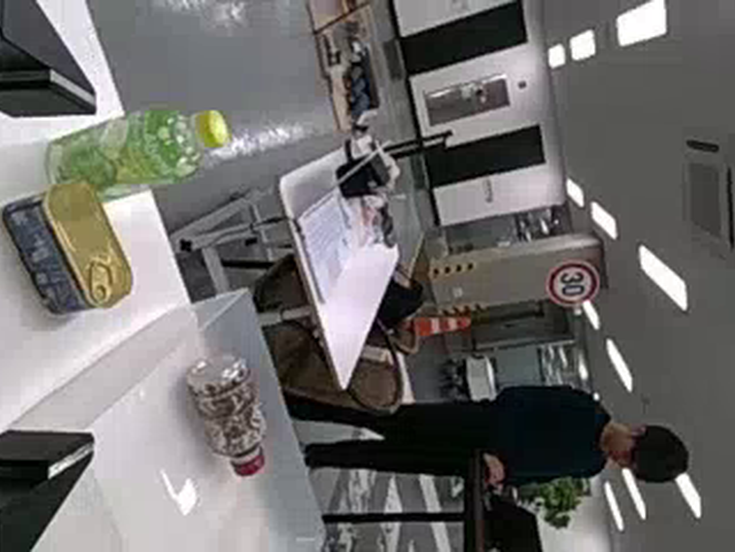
Of the spot at pixel 175,373 and the spot at pixel 387,520, the lower depth value goes to the spot at pixel 175,373.
Of the spot at pixel 122,474 and the spot at pixel 249,516, the lower depth value goes to the spot at pixel 122,474.
Of the spot at pixel 685,412 and the spot at pixel 184,56, the lower depth value goes to the spot at pixel 184,56.
In this image, the depth of the spot at pixel 662,359 is roughly 5.4 metres.
The spot at pixel 387,520 lies at a distance from the spot at pixel 662,359 of about 4.3 metres.
The estimated distance from the spot at pixel 175,373 to the spot at pixel 184,56 is 2.4 metres.
